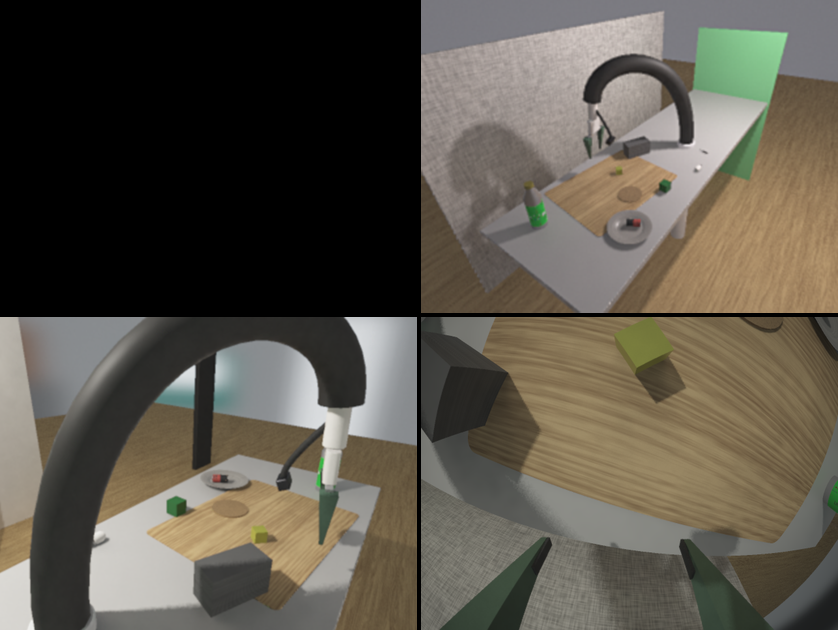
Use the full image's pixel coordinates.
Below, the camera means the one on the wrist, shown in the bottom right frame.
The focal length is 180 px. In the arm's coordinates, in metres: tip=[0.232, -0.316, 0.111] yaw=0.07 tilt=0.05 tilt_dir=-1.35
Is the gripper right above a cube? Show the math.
Cube: at (642, 345)
Spot straight below the gripper: (618, 495)
Offset right in the picture ≈ 0.021 m
Offset up in the picture ≈ 0.122 m
Picture right, in the arm's axes = (cos(yaw), sin(yaw)) = (cos(0.07), sin(0.07)) = (0.998, 0.070)
Picture up, in the arm's axes = (-sin(yaw), cos(yaw)) = (-0.070, 0.998)
Move = offset right × picture right + offset up × picture up = 0.021 × (0.998, 0.070) + 0.122 × (-0.070, 0.998) = (0.012, 0.123) m
New position = tip + move = (0.232, -0.316) + (0.012, 0.123) = (0.244, -0.193) m
Distance to move = √(0.012² + 0.123²) = 0.124 m
Lined up (within 0.02 m)? 0.124 ≥ 0.02, so no
